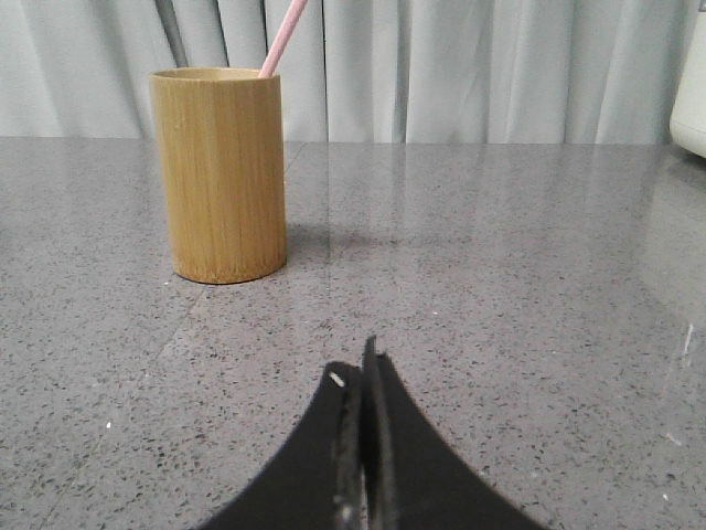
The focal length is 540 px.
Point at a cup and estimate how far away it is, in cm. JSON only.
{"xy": [216, 115], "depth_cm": 31.8}
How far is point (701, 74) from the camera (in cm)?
59.5
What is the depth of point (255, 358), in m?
0.286
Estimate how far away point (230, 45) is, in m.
0.727
